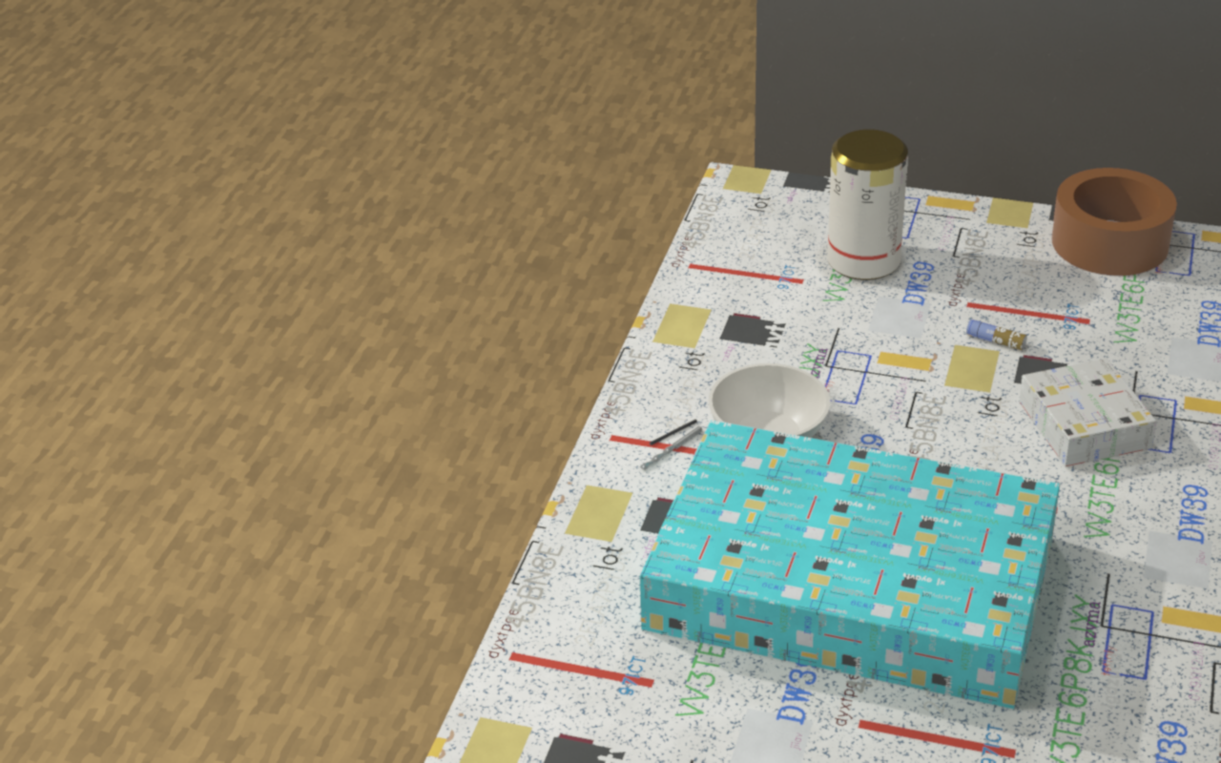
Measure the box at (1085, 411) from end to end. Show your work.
Actual span ≈ 8.4 cm
Opposite edges: (1034, 422), (1140, 401)
Span in the image = sqrt((1140 - 1034)^2 + (422 - 401)^2) = 108 px
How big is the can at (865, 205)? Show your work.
Actual span ≈ 13.4 cm
Opposite edges: (861, 280), (871, 129)
Span in the image = sqrt((871 - 861)^2 + (280 - 129)^2) = 151 px
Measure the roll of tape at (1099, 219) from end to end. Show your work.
Actual span ≈ 10.2 cm
Opposite edges: (1055, 213), (1171, 230)
Span in the image = sqrt((1171 - 1055)^2 + (230 - 213)^2) = 117 px
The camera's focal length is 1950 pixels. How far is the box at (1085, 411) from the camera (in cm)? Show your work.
Distance = focal length * actual span / span in the image = 1950 * 8.4 / 108 = 151.7 cm
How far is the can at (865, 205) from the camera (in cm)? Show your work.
Distance = focal length * actual span / span in the image = 1950 * 13.4 / 151 = 173.0 cm
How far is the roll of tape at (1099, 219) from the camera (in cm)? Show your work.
Distance = focal length * actual span / span in the image = 1950 * 10.2 / 117 = 170.0 cm
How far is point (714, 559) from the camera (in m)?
1.39
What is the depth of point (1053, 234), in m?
1.78
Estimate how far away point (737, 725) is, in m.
1.34
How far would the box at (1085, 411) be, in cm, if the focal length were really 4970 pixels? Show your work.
Distance = focal length * actual span / span in the image = 4970 * 8.4 / 108 = 386.6 cm
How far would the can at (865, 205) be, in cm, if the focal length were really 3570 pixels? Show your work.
Distance = focal length * actual span / span in the image = 3570 * 13.4 / 151 = 316.8 cm
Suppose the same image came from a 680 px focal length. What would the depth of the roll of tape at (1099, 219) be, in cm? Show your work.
Distance = focal length * actual span / span in the image = 680 * 10.2 / 117 = 59.3 cm
